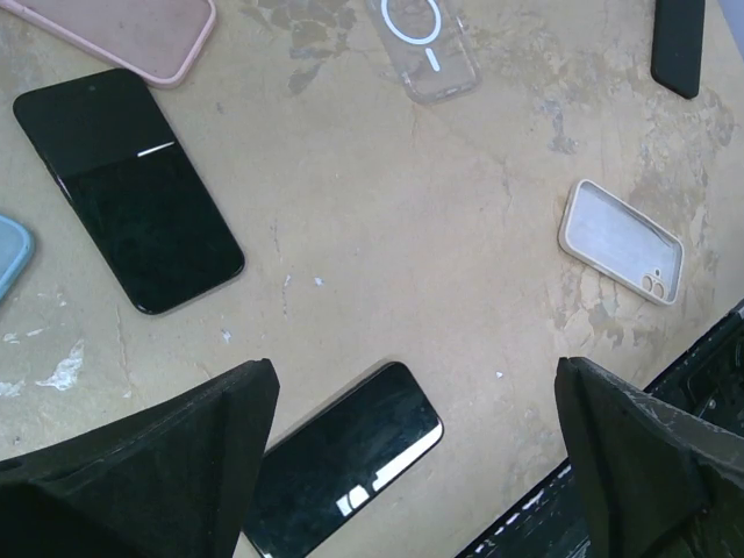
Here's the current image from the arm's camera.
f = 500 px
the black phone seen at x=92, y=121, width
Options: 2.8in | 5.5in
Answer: 2.8in
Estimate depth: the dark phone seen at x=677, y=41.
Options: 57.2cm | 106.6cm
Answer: 57.2cm
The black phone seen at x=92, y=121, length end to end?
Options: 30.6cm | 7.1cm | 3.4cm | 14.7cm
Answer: 14.7cm
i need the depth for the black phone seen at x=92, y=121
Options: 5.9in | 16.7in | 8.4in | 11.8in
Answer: 11.8in
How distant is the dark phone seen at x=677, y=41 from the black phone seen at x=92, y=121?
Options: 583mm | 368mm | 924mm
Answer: 583mm
